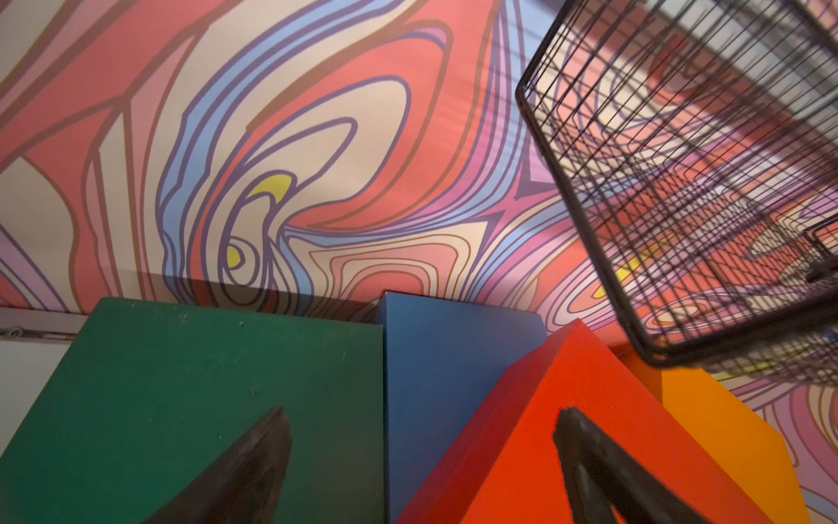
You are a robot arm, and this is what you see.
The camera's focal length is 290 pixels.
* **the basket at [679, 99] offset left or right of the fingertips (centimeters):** right 20
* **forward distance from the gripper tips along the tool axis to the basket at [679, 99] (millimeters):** 193
